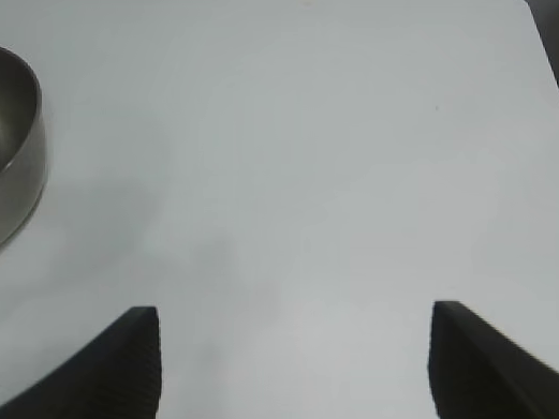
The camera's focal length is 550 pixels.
Question: Estimate the real-world distance between point (172, 356) and point (422, 177). Tell me briefly.
Answer: Somewhere around 9.7 in.

Question: is point (517, 96) more distant from the lens than point (180, 380)
Answer yes or no.
Answer: Yes.

Question: Which sits further from the lens, point (486, 193) or point (348, 86)? Tell me briefly.
Answer: Point (348, 86), by depth.

